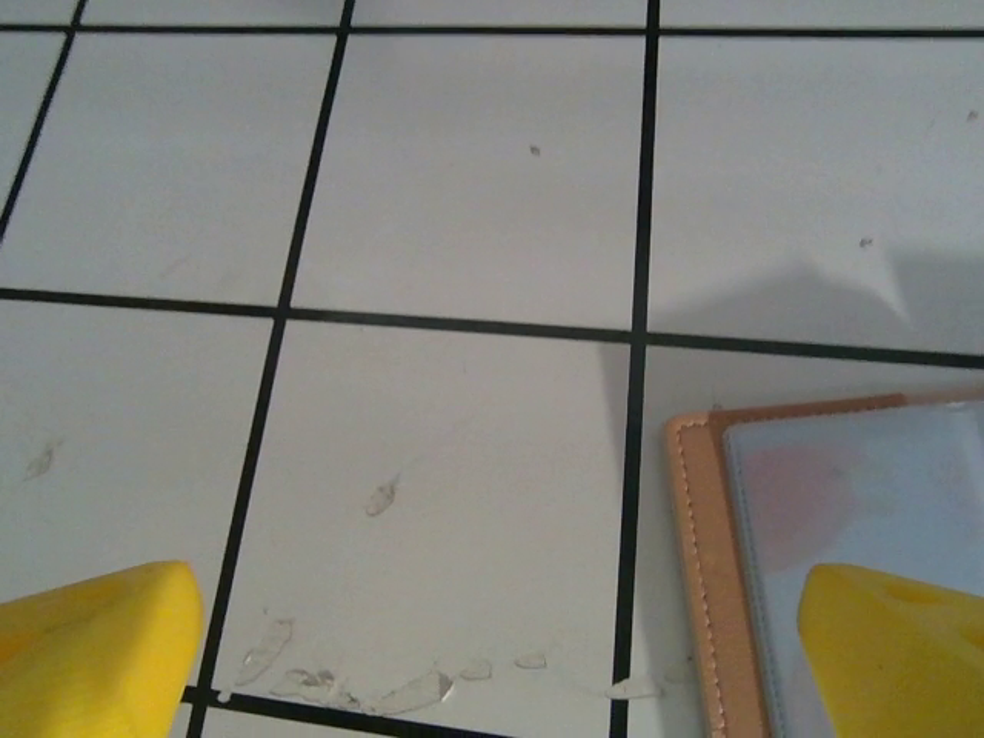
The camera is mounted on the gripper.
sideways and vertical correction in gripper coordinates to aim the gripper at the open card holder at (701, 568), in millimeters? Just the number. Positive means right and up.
48, -32
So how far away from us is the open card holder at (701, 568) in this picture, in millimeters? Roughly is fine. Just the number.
143
